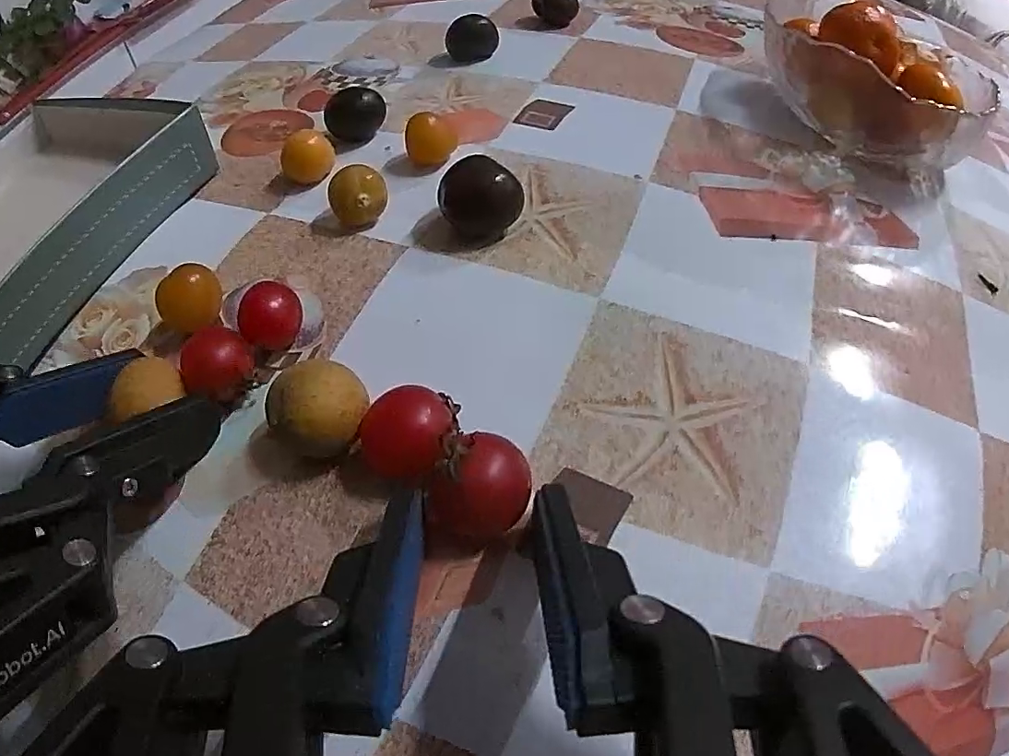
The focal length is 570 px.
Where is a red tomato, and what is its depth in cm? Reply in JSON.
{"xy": [404, 433], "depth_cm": 12.6}
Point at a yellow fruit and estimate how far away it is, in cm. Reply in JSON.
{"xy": [316, 404], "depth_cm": 12.7}
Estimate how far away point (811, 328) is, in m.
0.150
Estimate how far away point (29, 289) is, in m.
0.157
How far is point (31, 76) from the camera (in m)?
1.225
